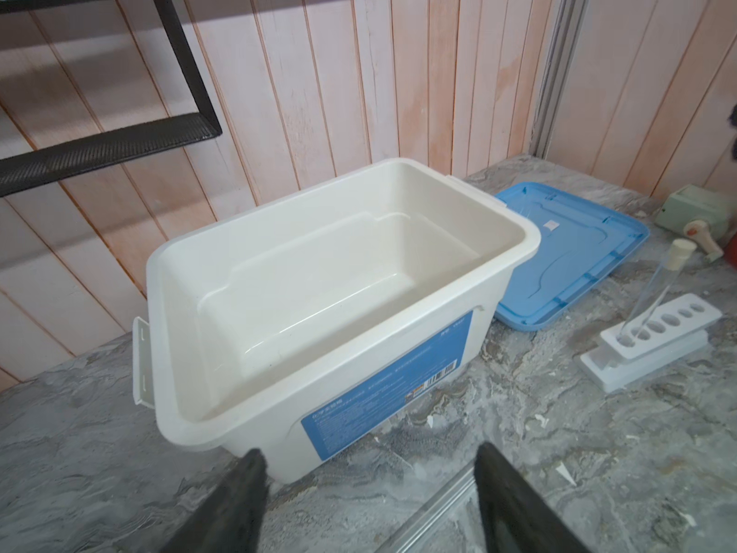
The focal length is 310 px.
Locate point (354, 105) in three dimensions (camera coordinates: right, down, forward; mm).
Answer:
(-23, -264, 520)

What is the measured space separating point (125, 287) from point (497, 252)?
50.9 centimetres

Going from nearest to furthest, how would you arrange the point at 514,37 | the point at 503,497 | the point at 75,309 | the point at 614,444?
1. the point at 503,497
2. the point at 614,444
3. the point at 75,309
4. the point at 514,37

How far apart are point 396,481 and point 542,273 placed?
35.6 cm

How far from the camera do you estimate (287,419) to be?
0.731 feet

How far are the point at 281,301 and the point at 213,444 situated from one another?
0.841 ft

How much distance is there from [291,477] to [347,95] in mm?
500

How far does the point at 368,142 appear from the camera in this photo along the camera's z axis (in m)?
0.565

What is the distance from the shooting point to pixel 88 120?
1.181 feet

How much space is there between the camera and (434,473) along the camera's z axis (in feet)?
0.994

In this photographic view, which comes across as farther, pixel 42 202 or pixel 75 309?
pixel 75 309

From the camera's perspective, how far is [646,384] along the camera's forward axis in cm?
34.4

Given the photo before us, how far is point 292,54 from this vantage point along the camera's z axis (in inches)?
17.34

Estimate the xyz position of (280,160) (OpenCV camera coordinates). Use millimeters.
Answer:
(-140, -171, 496)

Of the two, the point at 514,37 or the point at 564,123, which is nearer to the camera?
the point at 514,37

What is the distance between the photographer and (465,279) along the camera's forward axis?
9.62 inches

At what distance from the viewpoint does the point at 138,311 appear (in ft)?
1.574

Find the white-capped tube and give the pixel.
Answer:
[682,250]
